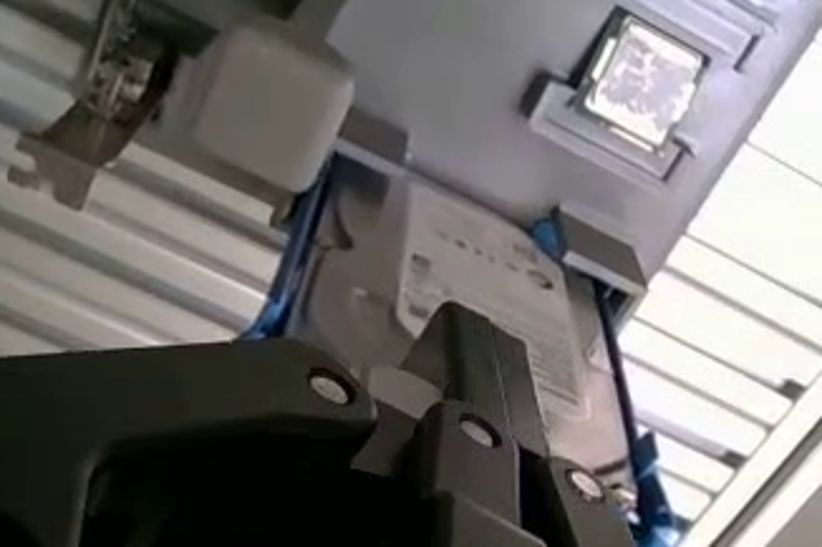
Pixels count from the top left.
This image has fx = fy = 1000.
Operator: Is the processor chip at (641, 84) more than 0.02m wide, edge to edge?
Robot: Yep
